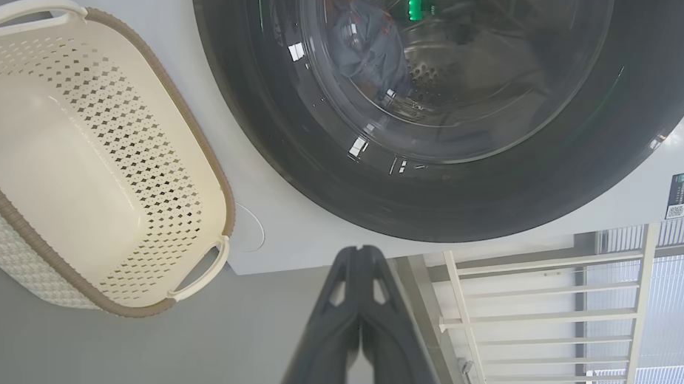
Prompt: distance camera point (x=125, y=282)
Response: ~429 mm

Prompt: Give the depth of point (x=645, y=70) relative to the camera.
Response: ~292 mm

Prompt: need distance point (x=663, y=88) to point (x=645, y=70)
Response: ~23 mm

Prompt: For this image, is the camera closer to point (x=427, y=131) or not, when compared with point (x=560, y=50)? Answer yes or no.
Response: no

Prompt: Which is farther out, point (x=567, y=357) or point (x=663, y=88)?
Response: point (x=567, y=357)

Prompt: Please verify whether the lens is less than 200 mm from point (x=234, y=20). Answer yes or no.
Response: no

